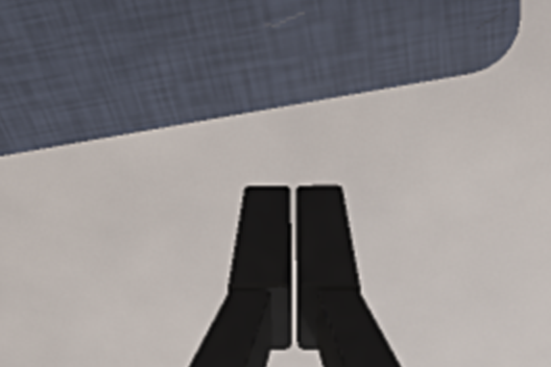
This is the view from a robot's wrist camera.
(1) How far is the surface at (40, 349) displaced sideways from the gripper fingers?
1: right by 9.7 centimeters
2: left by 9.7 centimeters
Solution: 2: left by 9.7 centimeters
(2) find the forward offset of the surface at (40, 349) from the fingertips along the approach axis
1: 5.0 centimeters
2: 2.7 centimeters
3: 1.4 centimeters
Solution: 1: 5.0 centimeters
